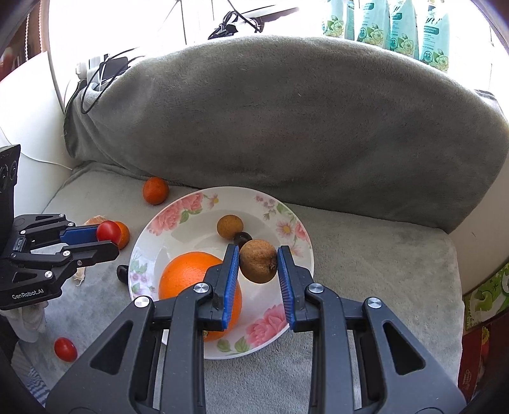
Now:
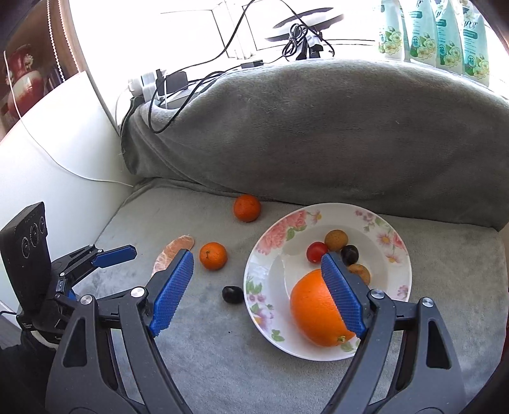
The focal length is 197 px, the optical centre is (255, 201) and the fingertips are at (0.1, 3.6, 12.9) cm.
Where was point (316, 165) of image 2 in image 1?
[217, 146]
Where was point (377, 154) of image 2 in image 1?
[280, 134]
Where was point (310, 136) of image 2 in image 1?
[206, 114]
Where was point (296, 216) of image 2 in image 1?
[192, 198]
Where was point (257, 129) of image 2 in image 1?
[157, 108]
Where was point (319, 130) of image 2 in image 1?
[215, 107]
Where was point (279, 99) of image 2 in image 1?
[178, 77]
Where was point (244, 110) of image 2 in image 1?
[149, 90]
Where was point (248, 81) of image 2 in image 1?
[156, 61]
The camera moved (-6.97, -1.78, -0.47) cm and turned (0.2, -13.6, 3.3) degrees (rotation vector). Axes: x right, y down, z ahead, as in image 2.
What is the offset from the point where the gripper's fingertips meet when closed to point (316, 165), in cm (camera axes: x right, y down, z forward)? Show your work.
In image 1: (217, 146)
Lens distortion: too large to triangulate
Depth by eye ≈ 22.8 cm
Right of the camera ≈ 7.4 cm
Down from the camera ≈ -4.4 cm
Offset = (right, down, depth) - fingertips = (7.4, -4.4, 22.8) - (0.1, 3.6, 12.9) = (7.3, -8.0, 9.9) cm
Between the fingers? no
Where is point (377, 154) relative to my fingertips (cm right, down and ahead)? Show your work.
In image 1: (280, 134)
Lens distortion: too large to triangulate
Depth by eye ≈ 18.0 cm
Right of the camera ≈ 13.3 cm
Down from the camera ≈ -5.1 cm
Offset = (right, down, depth) - fingertips = (13.3, -5.1, 18.0) - (0.1, 3.6, 12.9) = (13.2, -8.7, 5.1) cm
Between the fingers? no
